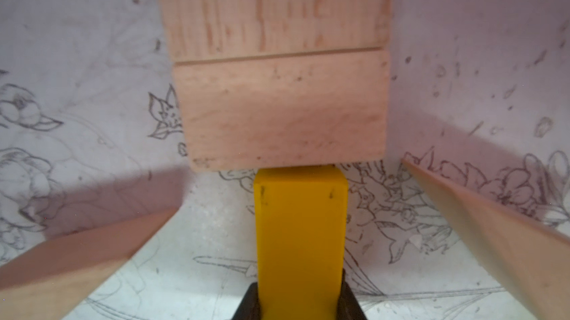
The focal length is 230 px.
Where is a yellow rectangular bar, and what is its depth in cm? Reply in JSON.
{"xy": [300, 195], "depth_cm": 7.1}
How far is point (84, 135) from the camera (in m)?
0.081
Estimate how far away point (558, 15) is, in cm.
7.1
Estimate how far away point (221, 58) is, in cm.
6.1
